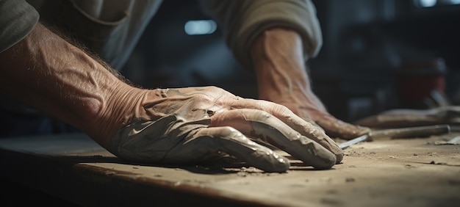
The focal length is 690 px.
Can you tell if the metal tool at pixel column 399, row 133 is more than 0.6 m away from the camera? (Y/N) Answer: Y
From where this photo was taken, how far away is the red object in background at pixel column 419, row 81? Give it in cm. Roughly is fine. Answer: 208 cm
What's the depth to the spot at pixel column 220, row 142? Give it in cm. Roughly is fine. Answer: 74 cm
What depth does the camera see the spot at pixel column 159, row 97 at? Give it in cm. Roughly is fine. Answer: 82 cm
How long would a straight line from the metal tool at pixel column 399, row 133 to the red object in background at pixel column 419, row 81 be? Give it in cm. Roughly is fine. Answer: 110 cm
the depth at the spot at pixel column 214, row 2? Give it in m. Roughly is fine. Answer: 1.27 m
